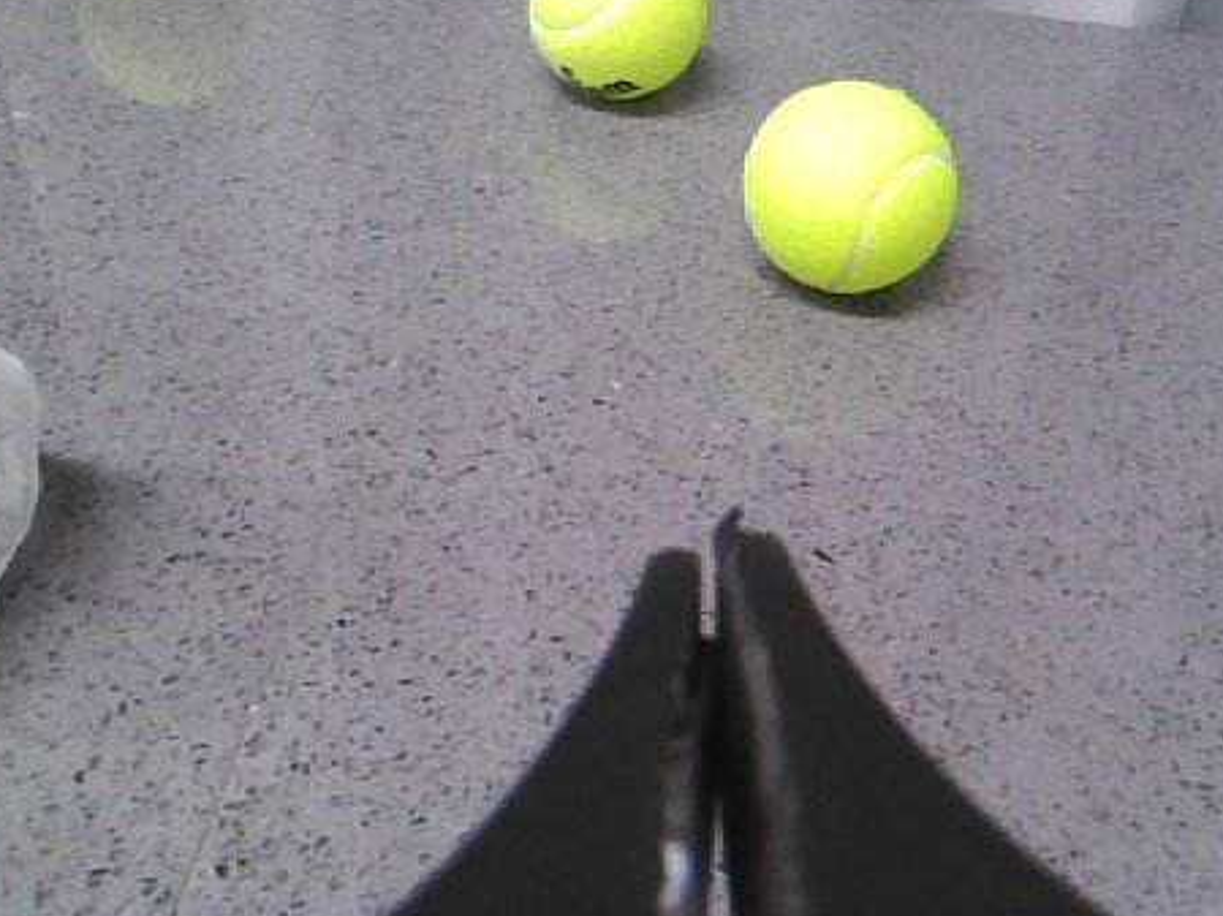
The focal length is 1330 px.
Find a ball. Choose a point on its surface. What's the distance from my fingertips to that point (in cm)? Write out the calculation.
Where the fingertips would meet: at (726, 643), depth ≈ 11.7 cm
Ball: at (849, 164), depth ≈ 39.2 cm
Forward = object depth - fingertip depth = 39.2 - 11.7 = 27.5 cm
Right of the fingertips ≈ 4.3 cm
Down from the fingertips ≈ -6.5 cm
Total distance = √(forward² + right² + down²) = √(27.5² + 4.3² + (-6.5)²) = 28.6 cm
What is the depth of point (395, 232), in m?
0.426
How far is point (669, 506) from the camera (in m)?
0.341
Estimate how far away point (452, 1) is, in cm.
57.1
